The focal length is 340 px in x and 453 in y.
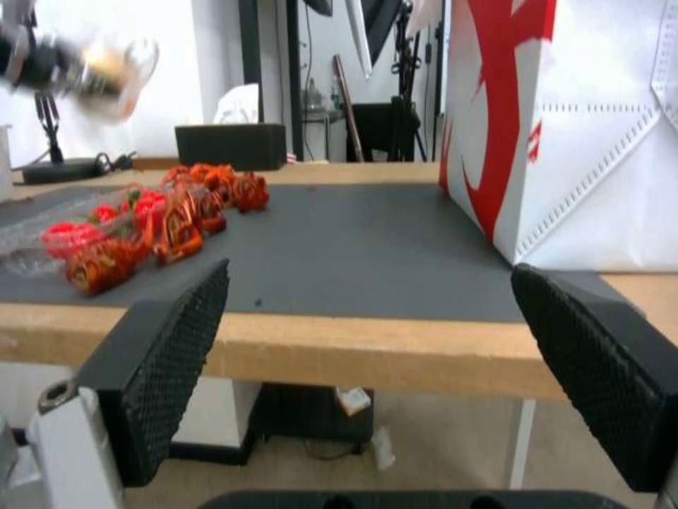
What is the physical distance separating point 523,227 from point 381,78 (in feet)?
8.462

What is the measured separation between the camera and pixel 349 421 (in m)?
1.206

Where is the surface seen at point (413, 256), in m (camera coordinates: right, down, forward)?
(0.067, 0.001, 0.313)

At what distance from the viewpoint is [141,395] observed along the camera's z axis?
0.071 m

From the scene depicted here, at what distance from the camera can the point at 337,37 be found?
262.8 centimetres

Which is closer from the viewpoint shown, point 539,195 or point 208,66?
point 539,195

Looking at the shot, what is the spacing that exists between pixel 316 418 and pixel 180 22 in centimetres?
98.6

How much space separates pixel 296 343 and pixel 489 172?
0.221 meters

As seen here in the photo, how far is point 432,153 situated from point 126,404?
8.882ft

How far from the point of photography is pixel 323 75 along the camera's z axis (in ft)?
8.849

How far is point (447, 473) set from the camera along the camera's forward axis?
1.096 m

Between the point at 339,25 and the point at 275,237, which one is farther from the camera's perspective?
the point at 339,25

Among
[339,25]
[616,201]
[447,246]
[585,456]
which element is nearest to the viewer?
[616,201]

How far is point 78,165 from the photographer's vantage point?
74.5 cm

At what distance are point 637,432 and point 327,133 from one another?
1.883 metres

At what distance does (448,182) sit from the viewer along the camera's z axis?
0.471m

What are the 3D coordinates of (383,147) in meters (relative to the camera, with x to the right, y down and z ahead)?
(0.340, -0.620, 2.649)

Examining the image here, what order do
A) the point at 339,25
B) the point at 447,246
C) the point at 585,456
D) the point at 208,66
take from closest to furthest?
the point at 447,246 < the point at 208,66 < the point at 585,456 < the point at 339,25

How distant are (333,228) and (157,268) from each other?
181 mm

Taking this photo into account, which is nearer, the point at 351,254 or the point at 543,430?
the point at 351,254

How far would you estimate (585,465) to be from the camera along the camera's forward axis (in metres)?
1.087

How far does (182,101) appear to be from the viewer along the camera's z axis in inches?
32.44

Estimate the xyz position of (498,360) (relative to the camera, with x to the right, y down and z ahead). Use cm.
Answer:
(8.9, 4.4, 19.1)
